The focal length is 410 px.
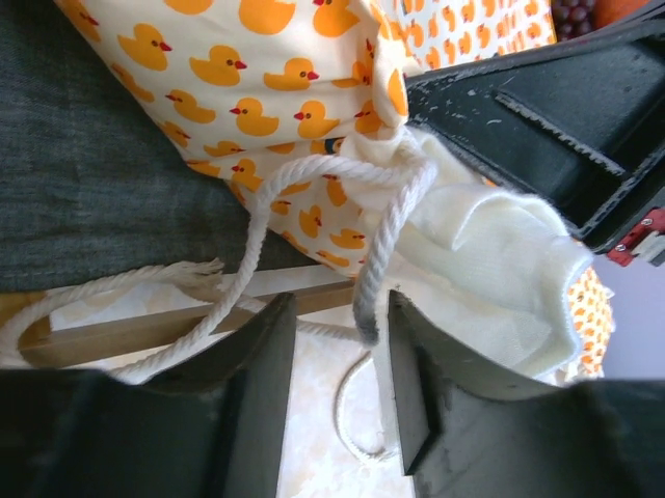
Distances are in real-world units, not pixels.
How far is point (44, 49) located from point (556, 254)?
0.663 ft

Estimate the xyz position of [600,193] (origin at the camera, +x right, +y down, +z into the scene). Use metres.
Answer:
(0.085, -0.018, 0.130)

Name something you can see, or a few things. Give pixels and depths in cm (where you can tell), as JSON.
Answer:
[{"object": "white cord", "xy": [390, 244]}, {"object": "wooden rail", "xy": [156, 330], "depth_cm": 16.5}]

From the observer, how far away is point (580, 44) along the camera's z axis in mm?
121

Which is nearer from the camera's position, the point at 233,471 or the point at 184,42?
the point at 233,471

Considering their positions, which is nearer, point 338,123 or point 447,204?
point 447,204

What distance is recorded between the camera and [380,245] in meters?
0.108

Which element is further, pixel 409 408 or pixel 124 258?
pixel 124 258

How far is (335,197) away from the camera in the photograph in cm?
16.4

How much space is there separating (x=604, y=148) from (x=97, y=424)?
0.154 metres

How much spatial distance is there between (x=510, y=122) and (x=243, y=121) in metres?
0.092

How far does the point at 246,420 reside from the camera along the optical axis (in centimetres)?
7.4

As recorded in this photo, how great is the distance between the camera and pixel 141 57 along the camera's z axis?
124mm

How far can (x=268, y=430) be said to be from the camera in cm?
9.4

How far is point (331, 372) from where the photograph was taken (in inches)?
13.49

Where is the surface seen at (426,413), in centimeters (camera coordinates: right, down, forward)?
(1.7, 3.1, 7.7)

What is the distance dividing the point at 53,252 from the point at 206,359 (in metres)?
0.115

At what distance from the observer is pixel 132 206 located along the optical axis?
0.607ft
